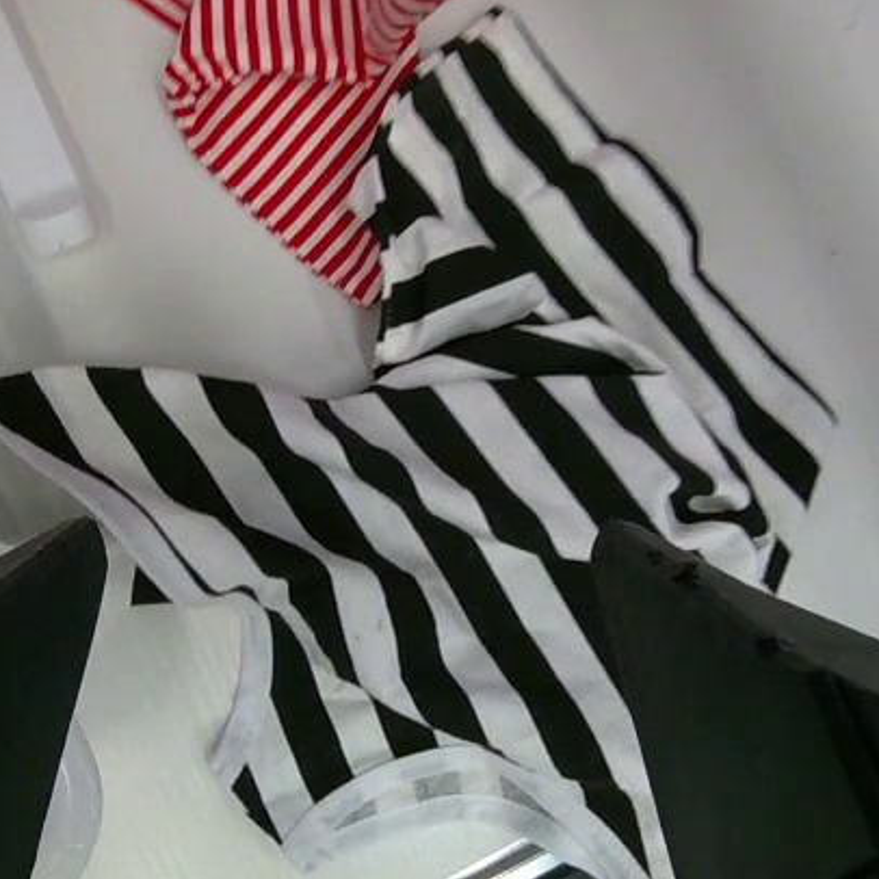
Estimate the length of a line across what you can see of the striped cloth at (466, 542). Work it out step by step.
Real size ≈ 29.6 cm
Edges: (232, 714), (751, 334)
Size in the image = √((751 − 232)² + (714 − 334)²) = 643 px
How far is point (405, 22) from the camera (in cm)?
31.8
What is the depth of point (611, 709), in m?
0.333
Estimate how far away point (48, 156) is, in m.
0.336
